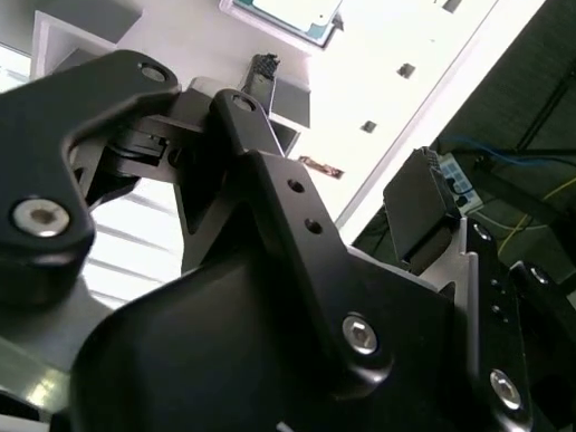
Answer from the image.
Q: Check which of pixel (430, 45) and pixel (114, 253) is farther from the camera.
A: Pixel (114, 253)
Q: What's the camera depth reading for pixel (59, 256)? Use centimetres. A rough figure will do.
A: 6 cm
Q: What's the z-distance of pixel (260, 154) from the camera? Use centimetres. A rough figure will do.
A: 10 cm
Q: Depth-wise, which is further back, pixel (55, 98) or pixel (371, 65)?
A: Pixel (371, 65)
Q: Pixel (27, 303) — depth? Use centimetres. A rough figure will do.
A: 6 cm
